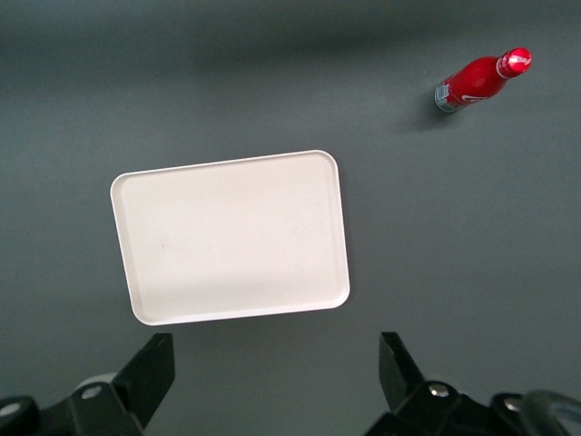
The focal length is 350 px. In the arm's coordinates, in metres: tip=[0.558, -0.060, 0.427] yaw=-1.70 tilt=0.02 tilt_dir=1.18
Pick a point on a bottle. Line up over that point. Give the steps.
Bottle: pixel (483, 77)
Going straight down, the gripper lands at: (296, 218)
Offset right in the image ≈ 0.233 m
Offset up in the image ≈ 0.186 m
Image right, in the arm's axes = (cos(yaw), sin(yaw)) = (cos(-1.70), sin(-1.70)) = (-0.129, -0.992)
Image up, in the arm's axes = (-sin(yaw), cos(yaw)) = (0.992, -0.129)
Move = offset right × image right + offset up × image up = 0.233 × (-0.129, -0.992) + 0.186 × (0.992, -0.129) = (0.154, -0.255) m
Target = tip + move = (0.558, -0.060) + (0.154, -0.255) = (0.712, -0.315) m
Distance to move = √(0.154² + (-0.255)²) = 0.298 m
Lined up before moving (within 0.02 m)? 0.298 ≥ 0.02, so no
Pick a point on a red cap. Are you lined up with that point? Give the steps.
Red cap: pixel (515, 61)
Going straight down, the gripper lands at: (296, 218)
Offset right in the image ≈ 0.245 m
Offset up in the image ≈ 0.190 m
Image right, in the arm's axes = (cos(yaw), sin(yaw)) = (cos(-1.70), sin(-1.70)) = (-0.129, -0.992)
Image up, in the arm's axes = (-sin(yaw), cos(yaw)) = (0.992, -0.129)
Move = offset right × image right + offset up × image up = 0.245 × (-0.129, -0.992) + 0.190 × (0.992, -0.129) = (0.157, -0.268) m
Target = tip + move = (0.558, -0.060) + (0.157, -0.268) = (0.715, -0.328) m
Distance to move = √(0.157² + (-0.268)²) = 0.311 m
Lined up (within 0.02 m)? 0.311 ≥ 0.02, so no
